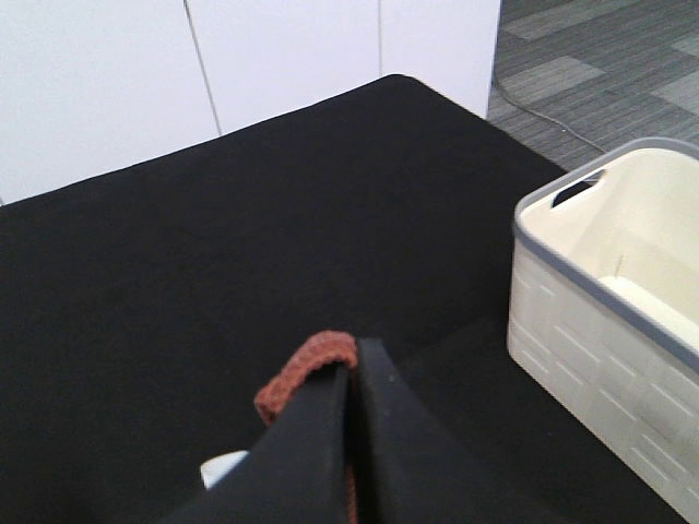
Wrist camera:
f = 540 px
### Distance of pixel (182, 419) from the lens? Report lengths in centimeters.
61.4 centimeters

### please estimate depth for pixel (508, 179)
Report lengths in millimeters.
902 millimeters

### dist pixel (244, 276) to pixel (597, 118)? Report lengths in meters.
1.976 meters

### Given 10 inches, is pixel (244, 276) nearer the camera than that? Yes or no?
no

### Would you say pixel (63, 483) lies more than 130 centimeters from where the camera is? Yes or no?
no

